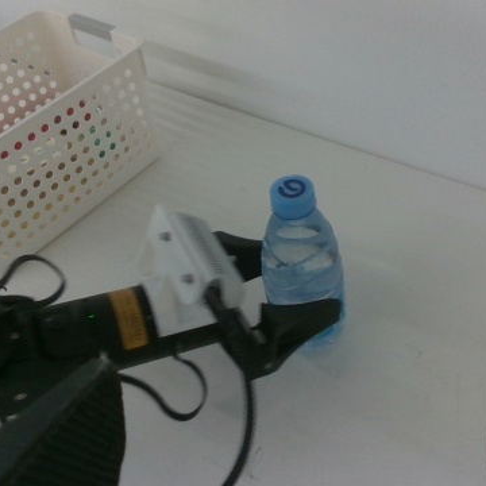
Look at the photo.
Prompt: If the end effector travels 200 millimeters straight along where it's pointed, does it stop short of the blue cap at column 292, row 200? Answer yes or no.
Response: yes

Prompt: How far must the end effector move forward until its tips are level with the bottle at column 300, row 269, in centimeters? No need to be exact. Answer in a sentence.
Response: In the pointing direction, the distance still to close between the jaws and the bottle at column 300, row 269 is 31 centimeters.

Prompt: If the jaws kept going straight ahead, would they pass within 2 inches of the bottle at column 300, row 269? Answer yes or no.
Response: no

